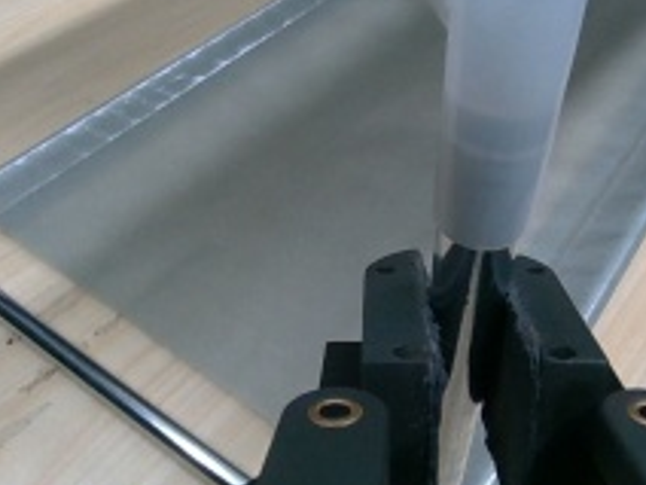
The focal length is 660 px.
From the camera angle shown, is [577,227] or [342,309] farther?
[577,227]

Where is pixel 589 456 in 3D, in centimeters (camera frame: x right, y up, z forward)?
(3.1, -2.5, 7.3)

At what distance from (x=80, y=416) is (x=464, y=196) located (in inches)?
8.43

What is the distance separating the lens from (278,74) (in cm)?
39.5

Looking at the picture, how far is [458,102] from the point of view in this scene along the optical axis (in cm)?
7.8

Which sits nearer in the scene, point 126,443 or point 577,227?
point 126,443

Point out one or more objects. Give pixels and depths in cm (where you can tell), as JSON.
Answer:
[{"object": "thin upright tube", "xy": [455, 355], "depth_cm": 9.5}, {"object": "like sheet", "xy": [254, 172], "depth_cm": 33.9}, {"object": "clear corner joint", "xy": [498, 65]}]

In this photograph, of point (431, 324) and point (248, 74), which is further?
point (248, 74)

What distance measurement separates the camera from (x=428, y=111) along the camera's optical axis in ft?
1.203

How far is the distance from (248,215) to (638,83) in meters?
0.242

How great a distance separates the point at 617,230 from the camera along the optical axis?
11.83 inches

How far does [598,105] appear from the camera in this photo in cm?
36.2

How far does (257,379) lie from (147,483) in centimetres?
5.3

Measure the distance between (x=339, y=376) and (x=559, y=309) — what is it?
3.0 cm

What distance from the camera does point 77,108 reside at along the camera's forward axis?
0.381 m

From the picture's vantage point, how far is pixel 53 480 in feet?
0.784

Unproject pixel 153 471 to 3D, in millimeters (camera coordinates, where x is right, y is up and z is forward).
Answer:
(-59, -81, 238)

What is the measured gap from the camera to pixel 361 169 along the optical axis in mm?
338
